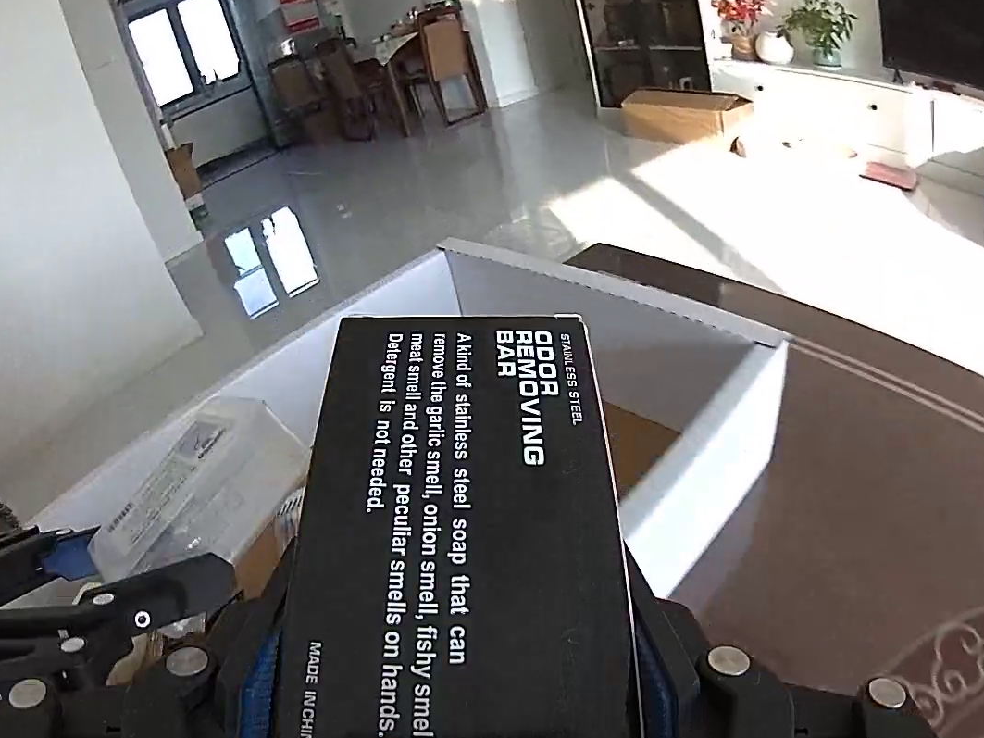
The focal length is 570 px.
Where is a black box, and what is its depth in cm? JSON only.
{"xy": [454, 655], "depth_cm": 8.5}
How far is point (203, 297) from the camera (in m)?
2.37
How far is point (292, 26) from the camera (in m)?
4.38
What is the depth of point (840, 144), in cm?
199.5
